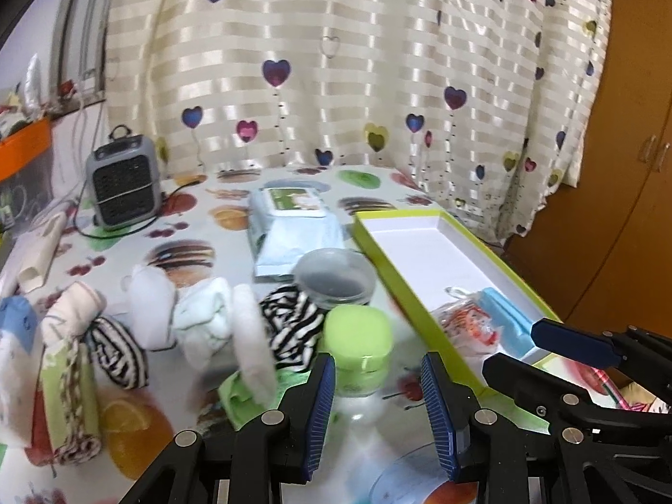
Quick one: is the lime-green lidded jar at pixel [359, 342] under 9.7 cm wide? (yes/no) Yes
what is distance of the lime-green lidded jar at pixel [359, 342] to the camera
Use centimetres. Its depth is about 19.4 cm.
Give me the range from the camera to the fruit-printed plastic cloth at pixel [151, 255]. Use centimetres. Roughly 29.6 cm.
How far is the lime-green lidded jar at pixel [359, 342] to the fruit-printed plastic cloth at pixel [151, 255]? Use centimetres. The distance is about 30.3 cm.
